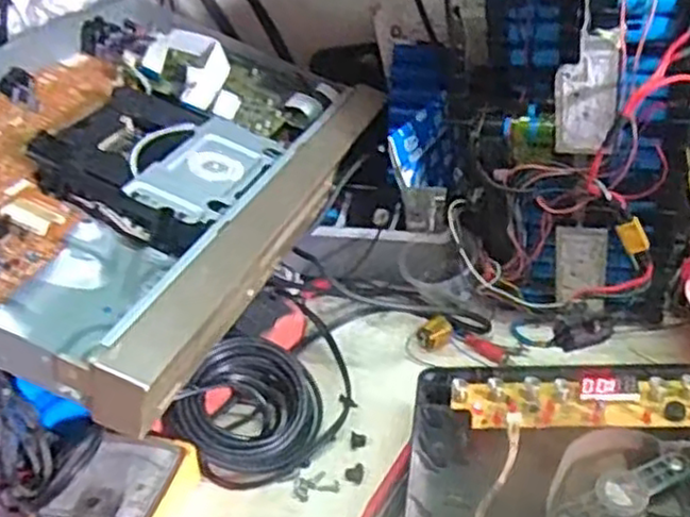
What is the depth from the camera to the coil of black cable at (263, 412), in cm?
57.0
